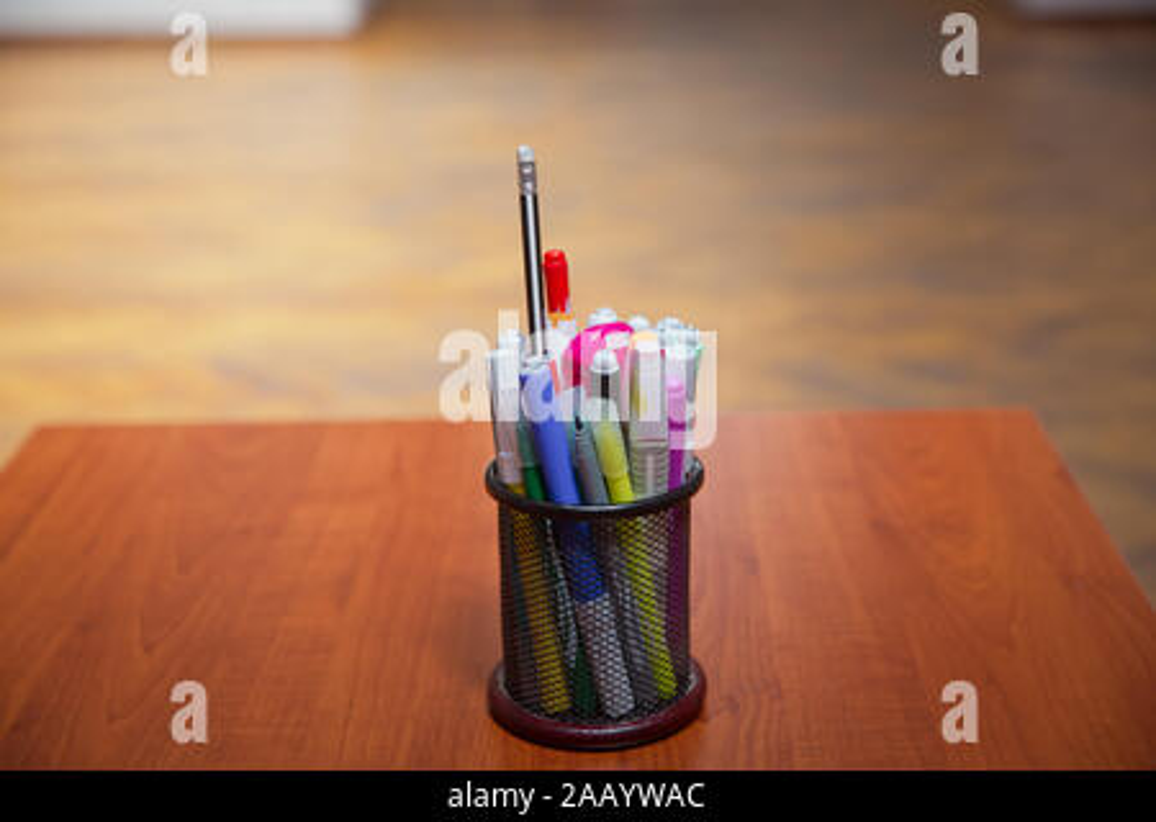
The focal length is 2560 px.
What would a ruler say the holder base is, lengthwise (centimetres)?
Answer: 8.2cm
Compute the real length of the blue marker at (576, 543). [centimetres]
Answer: 14.4cm
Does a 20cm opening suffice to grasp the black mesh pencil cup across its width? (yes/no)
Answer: Yes
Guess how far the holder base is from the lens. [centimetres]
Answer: 102.7cm
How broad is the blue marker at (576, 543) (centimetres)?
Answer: 1.2cm
